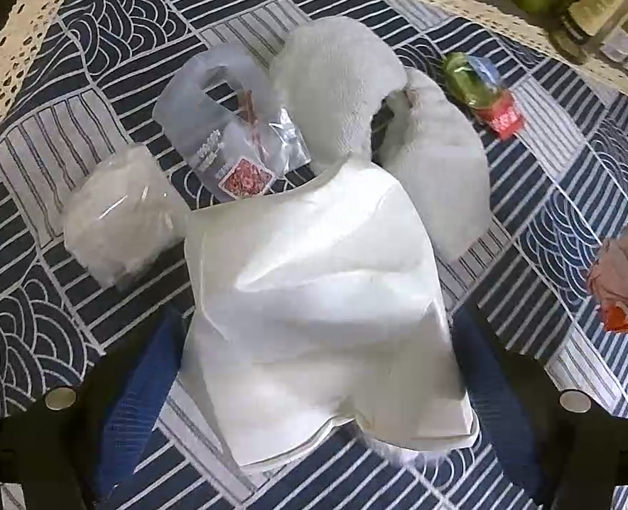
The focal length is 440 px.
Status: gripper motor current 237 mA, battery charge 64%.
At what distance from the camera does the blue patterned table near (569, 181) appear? The depth is 297 millimeters.
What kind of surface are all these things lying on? They are lying on a dark blue and white patchwork-patterned cloth with stripes and wave-like arcs.
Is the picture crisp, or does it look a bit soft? It looks a bit soft, with fine details slightly smeared.
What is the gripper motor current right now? The gripper motor current is 237 mA.
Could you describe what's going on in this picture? A large, creased white item sits in the middle, between two dark gripper fingers. Around it are a fuzzy pale curved item, a translucent plastic bag with a red and white label, a round pale bundle in clear wrapping, and a few small colorful items near the edges.
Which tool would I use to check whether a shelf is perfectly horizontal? A spirit level.
